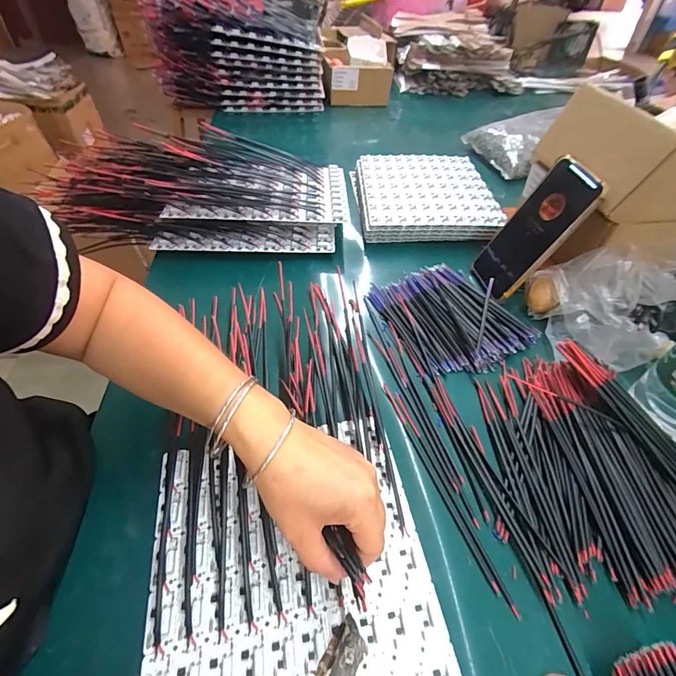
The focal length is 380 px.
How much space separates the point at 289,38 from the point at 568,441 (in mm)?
898

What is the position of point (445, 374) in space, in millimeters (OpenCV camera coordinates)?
(115, 40, 401)

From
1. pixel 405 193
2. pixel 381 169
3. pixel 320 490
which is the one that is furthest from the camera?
pixel 381 169

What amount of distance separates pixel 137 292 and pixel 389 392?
9.64 inches

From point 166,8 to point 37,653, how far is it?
1020mm

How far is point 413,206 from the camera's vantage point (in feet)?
1.81

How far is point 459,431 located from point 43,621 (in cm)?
34.1

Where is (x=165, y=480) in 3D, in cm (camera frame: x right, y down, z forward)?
(-14.4, 12.0, 32.2)

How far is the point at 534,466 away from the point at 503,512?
0.05 metres

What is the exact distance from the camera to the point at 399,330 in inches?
17.09

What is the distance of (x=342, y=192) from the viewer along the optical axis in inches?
21.84

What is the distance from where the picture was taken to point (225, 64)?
82.7 centimetres

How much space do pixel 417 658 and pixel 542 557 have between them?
0.383 ft

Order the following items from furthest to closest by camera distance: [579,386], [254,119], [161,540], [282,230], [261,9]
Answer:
[254,119], [261,9], [282,230], [579,386], [161,540]

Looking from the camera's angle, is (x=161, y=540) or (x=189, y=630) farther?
(x=161, y=540)

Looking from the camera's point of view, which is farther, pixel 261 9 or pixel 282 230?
pixel 261 9

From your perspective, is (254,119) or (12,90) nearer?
(254,119)

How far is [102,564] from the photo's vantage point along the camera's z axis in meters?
0.28

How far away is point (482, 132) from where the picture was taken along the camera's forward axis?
2.421 feet

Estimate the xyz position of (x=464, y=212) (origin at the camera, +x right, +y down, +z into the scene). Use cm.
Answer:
(18.5, -18.3, 54.3)

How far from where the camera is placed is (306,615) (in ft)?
0.86

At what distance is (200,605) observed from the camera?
265 millimetres

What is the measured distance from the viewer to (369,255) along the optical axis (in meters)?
0.53
